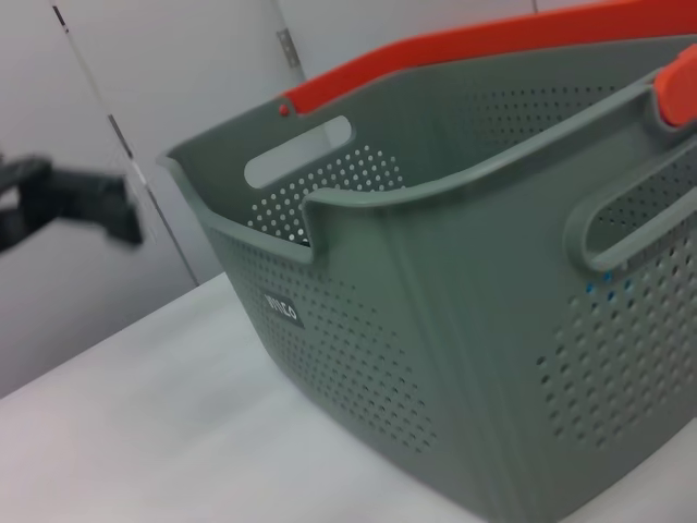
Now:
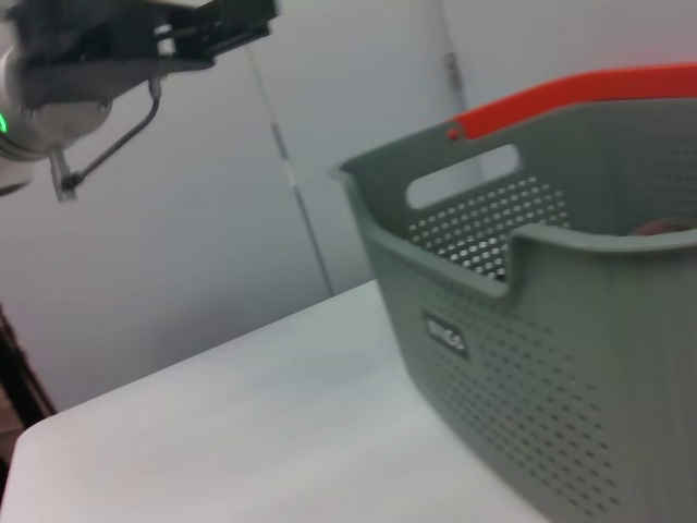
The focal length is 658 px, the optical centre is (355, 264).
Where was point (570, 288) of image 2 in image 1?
[359, 245]
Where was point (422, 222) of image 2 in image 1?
[263, 201]
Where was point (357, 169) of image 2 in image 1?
[187, 154]
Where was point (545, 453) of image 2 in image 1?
[376, 403]
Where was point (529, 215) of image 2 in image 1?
[368, 182]
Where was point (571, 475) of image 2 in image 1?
[399, 419]
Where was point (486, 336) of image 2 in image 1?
[311, 302]
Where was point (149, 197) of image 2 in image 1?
out of view
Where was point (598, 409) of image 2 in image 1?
[404, 353]
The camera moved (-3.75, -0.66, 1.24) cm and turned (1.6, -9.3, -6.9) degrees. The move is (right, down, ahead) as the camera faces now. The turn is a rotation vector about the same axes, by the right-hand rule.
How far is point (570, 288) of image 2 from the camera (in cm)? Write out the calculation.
Same point in image 1: (359, 245)
Lens distortion: small
Corrected for the turn = (359, 245) rotated by (-1.6, 9.3, 6.9) degrees = (468, 270)
Shift in x = 468 − 570 = -102 px
Pixels from centre = 468 − 355 = 113 px
Depth = (focal length × move right − pixels from centre × move ahead) ÷ shift = (658 × (-3.75) − 113 × 1.24) ÷ (-102) = (-2467.5 − 140.12) ÷ (-102) = -2607.62 ÷ (-102) = 25.6 cm
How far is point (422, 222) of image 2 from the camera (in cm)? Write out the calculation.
Same point in image 1: (263, 201)
Lens distortion: small
Corrected for the turn = (263, 201) rotated by (-1.6, 9.3, 6.9) degrees = (377, 216)
Shift in x = 377 − 422 = -45 px
Pixels from centre = 377 − 355 = 22 px
Depth = (focal length × move right − pixels from centre × move ahead) ÷ shift = (658 × (-3.75) − 22 × 1.24) ÷ (-45) = (-2467.5 − 27.28) ÷ (-45) = -2494.78 ÷ (-45) = 55.4 cm
